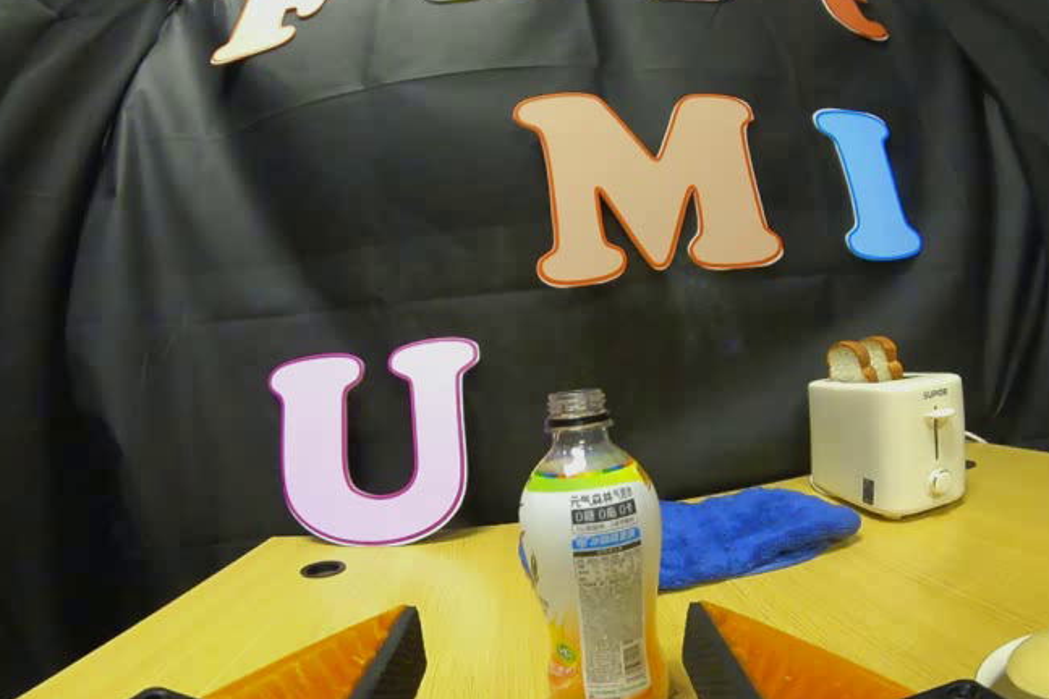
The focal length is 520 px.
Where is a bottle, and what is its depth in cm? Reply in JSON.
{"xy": [588, 502], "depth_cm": 19.0}
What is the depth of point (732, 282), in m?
0.655
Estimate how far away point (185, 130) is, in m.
0.565
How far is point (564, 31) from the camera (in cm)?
62.4
